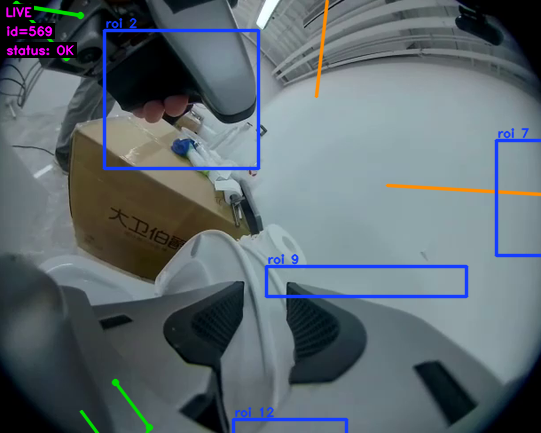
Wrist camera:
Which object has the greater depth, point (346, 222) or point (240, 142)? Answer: point (240, 142)
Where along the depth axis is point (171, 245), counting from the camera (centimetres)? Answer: 47.3 centimeters
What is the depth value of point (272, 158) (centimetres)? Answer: 98.3 centimeters
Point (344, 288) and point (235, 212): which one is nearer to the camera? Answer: point (344, 288)
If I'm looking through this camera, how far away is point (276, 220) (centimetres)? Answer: 61.8 centimeters
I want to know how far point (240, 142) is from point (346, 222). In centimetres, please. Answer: 89.7 centimeters
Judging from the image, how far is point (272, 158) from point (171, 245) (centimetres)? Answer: 87.2 centimeters
